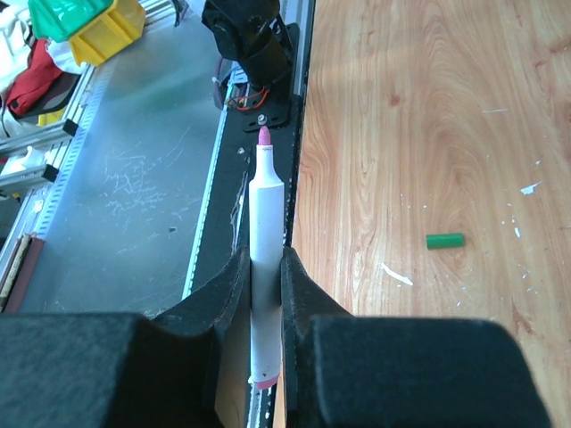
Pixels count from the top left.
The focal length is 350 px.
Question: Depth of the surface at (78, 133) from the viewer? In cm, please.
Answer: approx. 70.5 cm

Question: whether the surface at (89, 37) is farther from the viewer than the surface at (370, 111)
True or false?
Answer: true

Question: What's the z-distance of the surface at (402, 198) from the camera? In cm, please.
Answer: approx. 35.0 cm

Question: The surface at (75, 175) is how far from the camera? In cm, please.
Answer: approx. 63.9 cm

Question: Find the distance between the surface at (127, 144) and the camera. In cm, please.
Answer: approx. 60.7 cm

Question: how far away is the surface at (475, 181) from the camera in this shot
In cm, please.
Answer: approx. 32.6 cm

